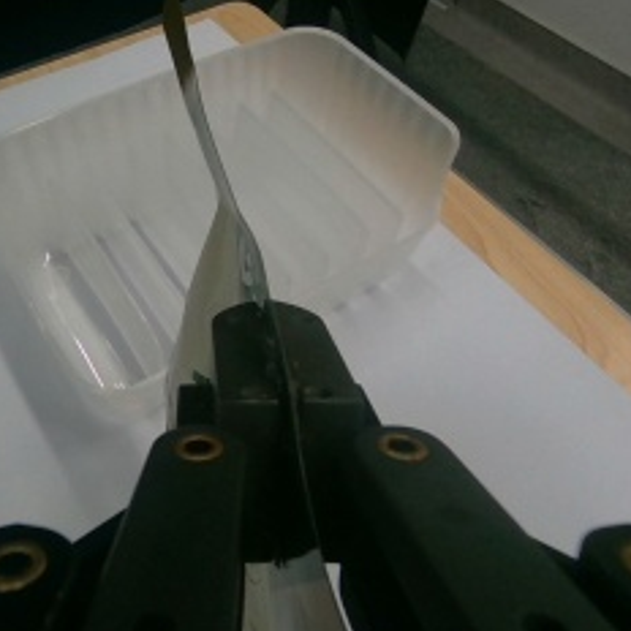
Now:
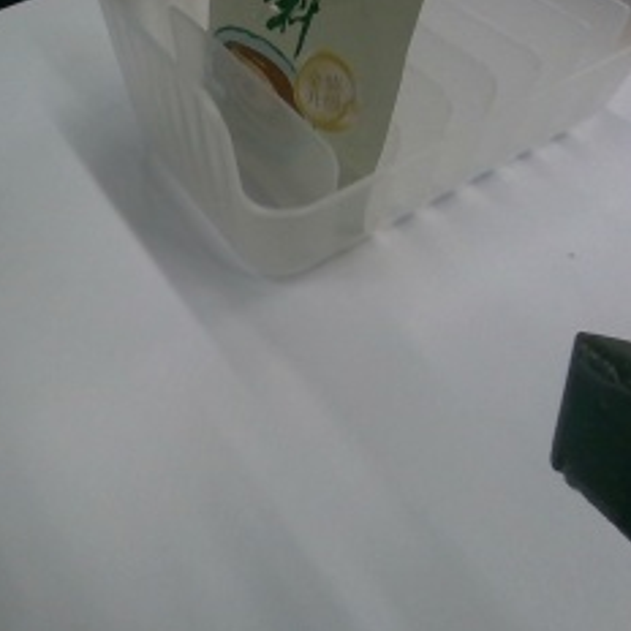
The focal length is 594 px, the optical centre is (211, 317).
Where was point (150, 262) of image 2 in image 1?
[23, 394]
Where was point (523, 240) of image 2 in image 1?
hidden
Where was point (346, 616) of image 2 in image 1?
out of view
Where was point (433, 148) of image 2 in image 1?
hidden
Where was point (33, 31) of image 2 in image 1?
out of view
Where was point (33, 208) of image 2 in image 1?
out of view
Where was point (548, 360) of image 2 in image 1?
hidden
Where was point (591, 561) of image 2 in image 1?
out of view
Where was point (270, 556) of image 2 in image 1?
out of view
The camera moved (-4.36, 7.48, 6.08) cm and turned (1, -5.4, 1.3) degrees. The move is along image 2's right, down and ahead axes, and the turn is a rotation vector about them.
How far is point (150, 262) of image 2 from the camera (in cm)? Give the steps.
In image 1: (23, 394)
Lens distortion: small
Corrected for the turn = (23, 394) rotated by (-1, 5.4, -1.3) degrees = (84, 406)
Parallax in y = 406 - 262 = 144 px
Pixels from centre = 406 - 317 = 89 px
Depth = (focal length × move down - pixels from centre × move ahead) / parallax = (594 × 7.48 - 89 × 6.08) / 144 = (4443.12 - 541.12) / 144 = 3902 / 144 = 27.1 cm
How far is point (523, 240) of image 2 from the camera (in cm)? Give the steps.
In image 1: hidden, so can't triangulate
Depth ≈ 26.1 cm
